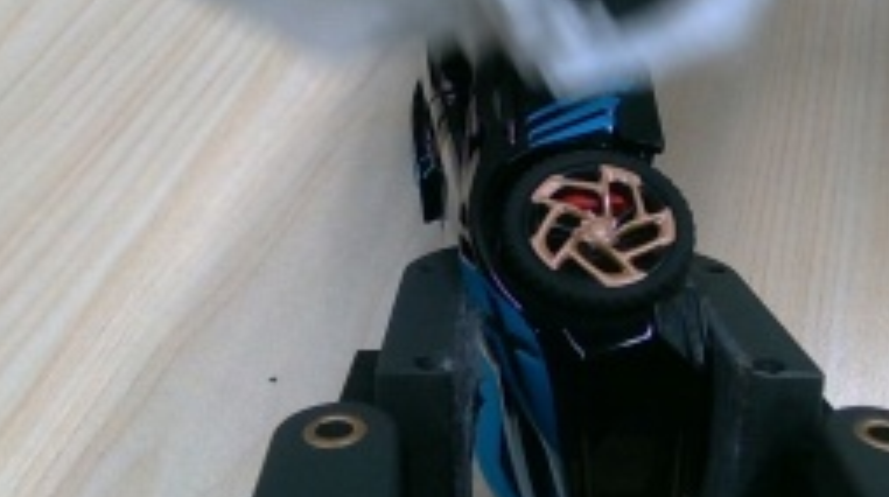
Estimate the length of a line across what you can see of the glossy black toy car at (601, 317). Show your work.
True size ≈ 2.3 cm
Opposite edges: (481, 343), (686, 299)
Size in pixels = sqrt((686 - 481)^2 + (343 - 299)^2) = 210 px
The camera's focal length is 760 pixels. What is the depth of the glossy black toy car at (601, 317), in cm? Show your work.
Distance from the camera = focal length * true size / size in pixels = 760 * 2.3 / 210 = 8.3 cm
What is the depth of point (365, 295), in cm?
16.1
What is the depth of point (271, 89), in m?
0.199
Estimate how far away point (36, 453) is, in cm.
14.4
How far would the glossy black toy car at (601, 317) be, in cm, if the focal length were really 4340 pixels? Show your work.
Distance from the camera = focal length * true size / size in pixels = 4340 * 2.3 / 210 = 47.5 cm
